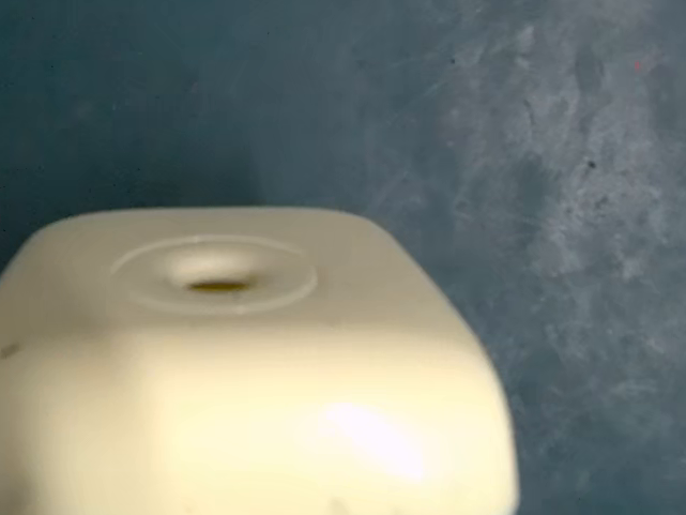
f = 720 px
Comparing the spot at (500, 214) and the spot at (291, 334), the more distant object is the spot at (500, 214).
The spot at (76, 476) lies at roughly 62 millimeters from the camera.
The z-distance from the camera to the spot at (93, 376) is 64 millimeters.
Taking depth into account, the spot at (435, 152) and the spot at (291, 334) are 80 millimeters apart.
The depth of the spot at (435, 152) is 142 millimeters.
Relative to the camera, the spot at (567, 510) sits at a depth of 159 millimeters.
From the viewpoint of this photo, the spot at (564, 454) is 157 millimeters away.
